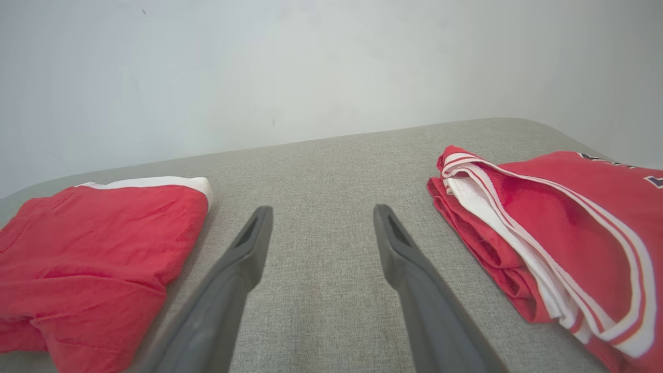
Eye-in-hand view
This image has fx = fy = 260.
1. Give the depth of the spot at <149, 315> relative to the camera. In metres, please.
around 0.175 m
2. Tell me the distance from the camera to the spot at <455, 86>. In metres, please.
around 0.547 m
3. How far back from the lens is the spot at <123, 160> in metres?
around 0.628 m
